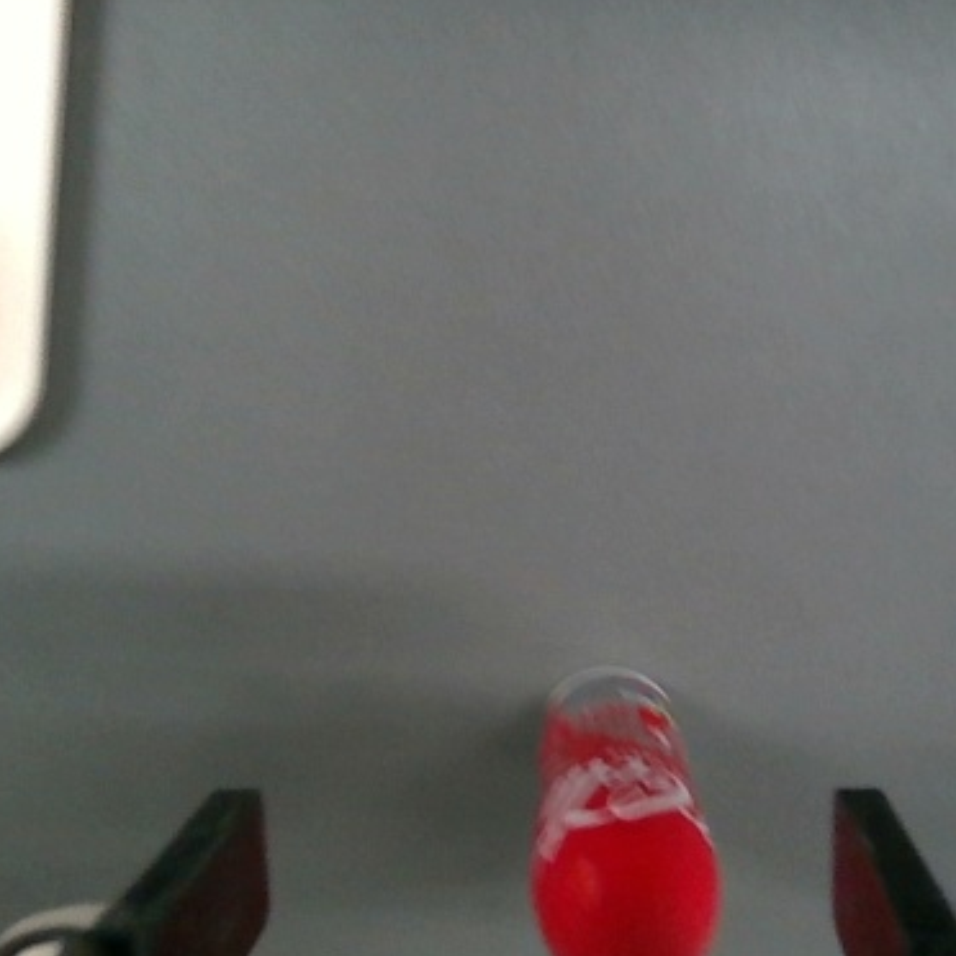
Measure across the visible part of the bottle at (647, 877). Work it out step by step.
Real size ~ 5.0 cm
Opposite edges: (530, 877), (720, 877)
Apparent size = 720 - 530 = 190 px
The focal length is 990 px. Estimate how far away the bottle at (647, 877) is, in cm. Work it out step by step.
Depth = focal length * real size / apparent size = 990 * 5.0 / 190 = 26.1 cm
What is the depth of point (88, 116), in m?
0.337
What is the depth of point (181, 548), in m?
0.354
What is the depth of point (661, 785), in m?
0.285
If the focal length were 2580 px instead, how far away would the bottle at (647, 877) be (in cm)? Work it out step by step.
Depth = focal length * real size / apparent size = 2580 * 5.0 / 190 = 67.9 cm
